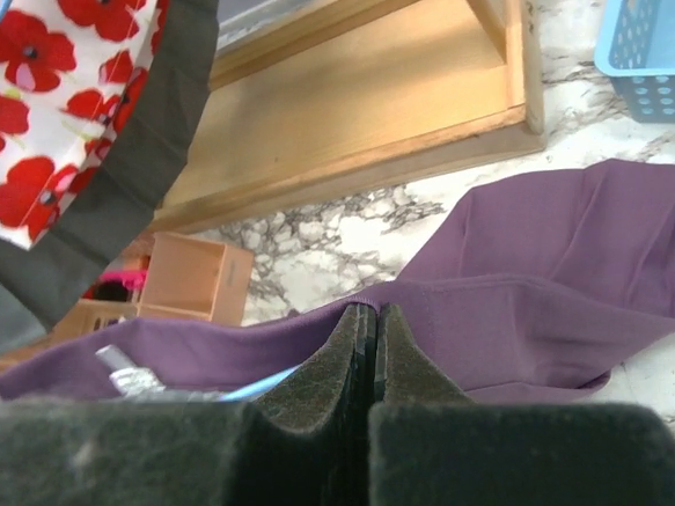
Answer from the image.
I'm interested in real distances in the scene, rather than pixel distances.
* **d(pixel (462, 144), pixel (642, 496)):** 42.1cm.
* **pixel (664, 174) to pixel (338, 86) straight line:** 38.1cm.
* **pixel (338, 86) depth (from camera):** 60.0cm.
